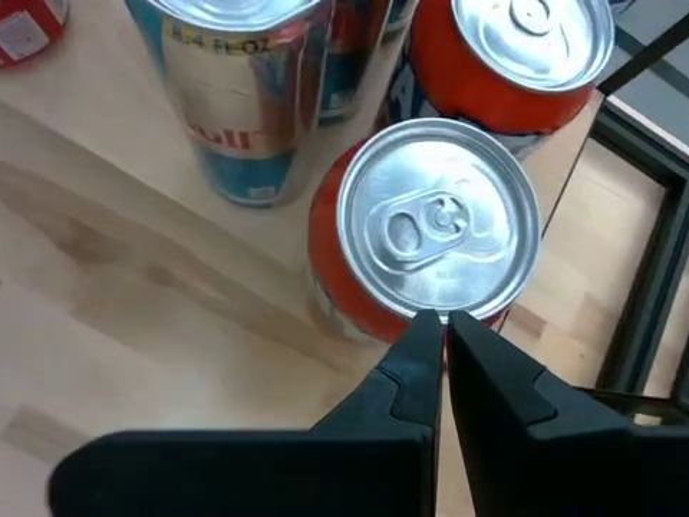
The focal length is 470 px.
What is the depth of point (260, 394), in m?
0.253
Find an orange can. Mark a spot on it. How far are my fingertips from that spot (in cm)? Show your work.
Where the fingertips would meet: pixel (453, 333), depth ≈ 10.9 cm
Orange can: pixel (438, 229), depth ≈ 11.7 cm
Ahead = object depth − fingertip depth = 11.7 − 10.9 = 0.8 cm
Right of the fingertips ≈ -0.3 cm
Down from the fingertips ≈ -2.5 cm
Total distance = √(ahead² + right² + down²) = √(0.8² + (-0.3)² + (-2.5)²) = 2.6 cm
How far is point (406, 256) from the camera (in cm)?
11.4
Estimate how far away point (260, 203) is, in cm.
21.7
